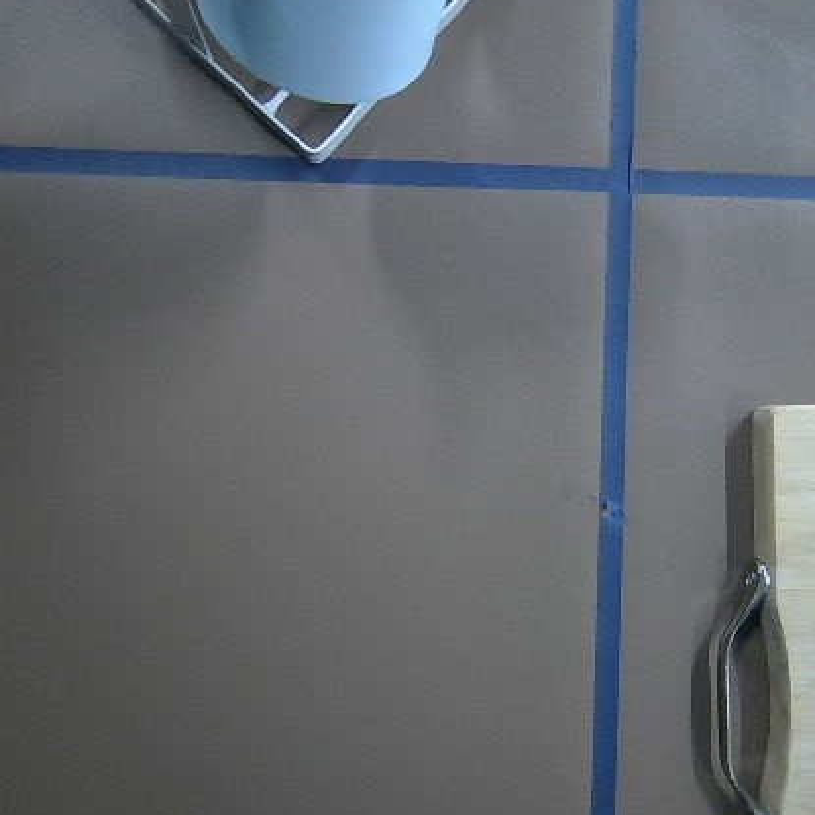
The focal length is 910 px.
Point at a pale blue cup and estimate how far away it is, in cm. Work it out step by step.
Pixel: (342, 48)
Edges: (222, 47), (433, 47)
Span in the image = 433 - 222 = 211 px
Real span ~ 6.1 cm
Depth = focal length * real span / span in the image = 910 * 6.1 / 211 = 26.3 cm
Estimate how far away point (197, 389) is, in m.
0.36
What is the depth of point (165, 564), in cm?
36.2
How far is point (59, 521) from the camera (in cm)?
36.0
